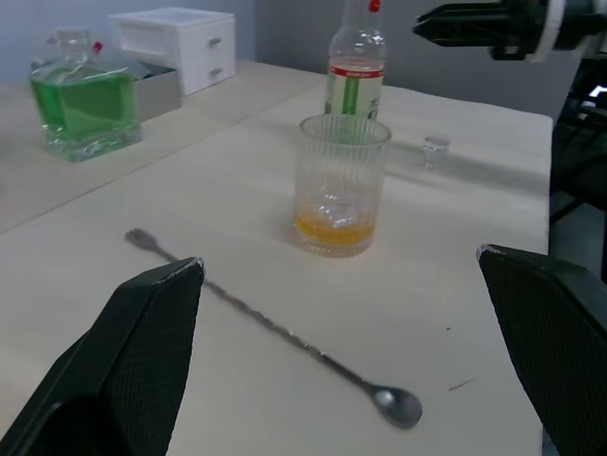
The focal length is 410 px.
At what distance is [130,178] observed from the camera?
411 mm

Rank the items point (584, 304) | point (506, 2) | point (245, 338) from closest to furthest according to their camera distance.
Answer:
point (584, 304), point (245, 338), point (506, 2)

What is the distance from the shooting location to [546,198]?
44.0 centimetres

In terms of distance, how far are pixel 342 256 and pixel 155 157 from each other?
0.26 meters

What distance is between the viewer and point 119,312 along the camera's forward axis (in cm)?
6.9

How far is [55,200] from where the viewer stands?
369mm

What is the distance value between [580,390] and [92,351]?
0.253 ft

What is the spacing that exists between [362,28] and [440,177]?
0.18 meters

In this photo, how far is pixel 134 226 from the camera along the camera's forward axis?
34.4cm

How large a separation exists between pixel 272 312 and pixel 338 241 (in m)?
0.07

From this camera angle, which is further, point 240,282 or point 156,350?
point 240,282

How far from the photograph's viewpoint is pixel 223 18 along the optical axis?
2.214 feet

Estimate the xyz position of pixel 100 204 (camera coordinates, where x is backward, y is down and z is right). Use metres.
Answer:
(-0.369, -0.021, -0.184)

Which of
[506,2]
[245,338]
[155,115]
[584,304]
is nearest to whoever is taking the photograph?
[584,304]

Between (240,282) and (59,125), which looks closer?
(240,282)

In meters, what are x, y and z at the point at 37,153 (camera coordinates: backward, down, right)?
(-0.447, -0.082, -0.292)

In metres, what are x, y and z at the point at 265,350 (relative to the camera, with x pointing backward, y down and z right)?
(-0.247, 0.073, -0.023)

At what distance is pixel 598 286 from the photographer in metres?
0.07

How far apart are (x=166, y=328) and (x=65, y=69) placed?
444 millimetres

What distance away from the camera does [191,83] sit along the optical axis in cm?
63.2

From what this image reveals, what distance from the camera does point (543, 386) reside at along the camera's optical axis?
7.6 centimetres

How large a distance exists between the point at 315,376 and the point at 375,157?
147mm
